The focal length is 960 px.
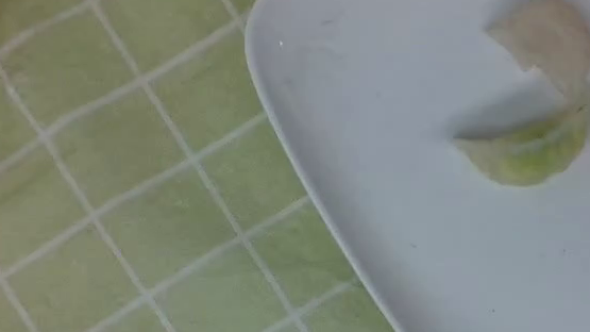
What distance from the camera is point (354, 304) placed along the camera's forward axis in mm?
390

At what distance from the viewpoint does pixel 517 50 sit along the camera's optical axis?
1.298ft

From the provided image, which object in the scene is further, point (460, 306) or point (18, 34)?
point (18, 34)

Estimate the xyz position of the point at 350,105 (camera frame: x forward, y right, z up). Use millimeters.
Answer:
(398, 23, 25)

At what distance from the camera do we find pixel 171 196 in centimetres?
40.5

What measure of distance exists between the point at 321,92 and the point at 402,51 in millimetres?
38

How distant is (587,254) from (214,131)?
163 millimetres

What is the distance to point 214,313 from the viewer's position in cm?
39.6

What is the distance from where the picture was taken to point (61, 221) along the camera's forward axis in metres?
0.407

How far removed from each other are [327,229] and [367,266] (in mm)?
27

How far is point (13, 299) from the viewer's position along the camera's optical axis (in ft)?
1.328

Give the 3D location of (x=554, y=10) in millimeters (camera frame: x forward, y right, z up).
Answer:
(394, 106, 64)

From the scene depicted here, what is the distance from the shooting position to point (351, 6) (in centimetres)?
40.0

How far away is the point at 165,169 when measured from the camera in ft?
1.334

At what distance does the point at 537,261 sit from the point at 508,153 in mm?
46

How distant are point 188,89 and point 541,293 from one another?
16.9cm

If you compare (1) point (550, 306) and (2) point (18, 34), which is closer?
(1) point (550, 306)

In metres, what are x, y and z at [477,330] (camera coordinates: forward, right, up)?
(0.381, 0.074, -0.066)

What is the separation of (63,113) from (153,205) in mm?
55

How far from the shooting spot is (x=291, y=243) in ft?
1.304

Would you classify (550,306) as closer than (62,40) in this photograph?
Yes
